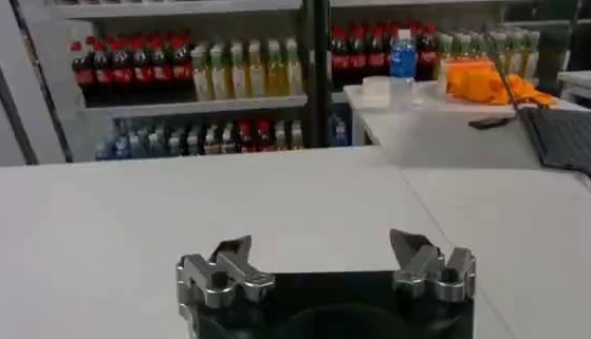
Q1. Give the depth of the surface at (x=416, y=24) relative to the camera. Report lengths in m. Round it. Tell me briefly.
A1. Looking through the camera, the surface at (x=416, y=24) is about 1.43 m away.

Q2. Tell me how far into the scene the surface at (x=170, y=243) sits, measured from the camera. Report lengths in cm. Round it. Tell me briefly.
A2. The depth of the surface at (x=170, y=243) is 44 cm.

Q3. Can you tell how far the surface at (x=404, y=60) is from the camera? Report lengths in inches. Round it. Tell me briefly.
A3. The camera sees the surface at (x=404, y=60) at a depth of 33 in.

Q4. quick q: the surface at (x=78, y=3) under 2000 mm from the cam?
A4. yes

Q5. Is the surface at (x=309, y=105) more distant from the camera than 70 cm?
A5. yes

